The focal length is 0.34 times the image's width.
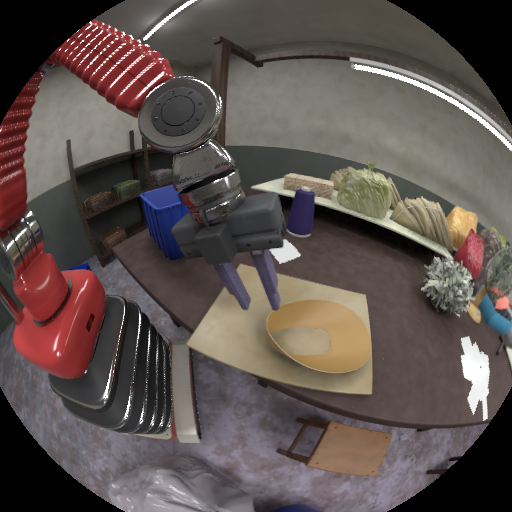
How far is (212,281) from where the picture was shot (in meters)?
0.50

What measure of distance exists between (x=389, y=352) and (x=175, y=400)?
0.91 m

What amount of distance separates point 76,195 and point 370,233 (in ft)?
8.13

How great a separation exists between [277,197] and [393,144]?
6.616 feet

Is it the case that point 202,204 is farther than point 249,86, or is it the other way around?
point 249,86

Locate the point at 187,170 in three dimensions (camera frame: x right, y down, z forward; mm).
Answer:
(-59, -73, 128)

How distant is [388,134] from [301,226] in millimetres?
1673

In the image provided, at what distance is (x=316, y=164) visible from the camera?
5.666ft

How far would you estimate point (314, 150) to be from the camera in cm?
165.2

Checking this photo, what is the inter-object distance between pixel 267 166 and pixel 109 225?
2326 mm

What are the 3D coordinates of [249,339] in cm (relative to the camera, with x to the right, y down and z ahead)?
(-1.4, 18.1, 34.6)

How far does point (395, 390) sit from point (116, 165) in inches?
115.80

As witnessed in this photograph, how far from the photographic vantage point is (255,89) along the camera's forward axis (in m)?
1.51

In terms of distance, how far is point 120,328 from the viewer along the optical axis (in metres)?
0.37

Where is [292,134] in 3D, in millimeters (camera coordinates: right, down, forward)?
(433, -1440, 1672)

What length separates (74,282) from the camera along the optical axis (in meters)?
0.28

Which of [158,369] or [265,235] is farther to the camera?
[158,369]

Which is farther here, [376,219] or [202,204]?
[376,219]

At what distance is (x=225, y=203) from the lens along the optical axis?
0.510 feet

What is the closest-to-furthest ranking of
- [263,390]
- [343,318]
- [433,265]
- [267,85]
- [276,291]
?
[276,291]
[343,318]
[433,265]
[263,390]
[267,85]

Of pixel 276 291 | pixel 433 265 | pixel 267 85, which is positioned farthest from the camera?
pixel 267 85

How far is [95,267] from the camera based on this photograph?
1483 mm

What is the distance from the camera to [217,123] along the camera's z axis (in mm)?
111
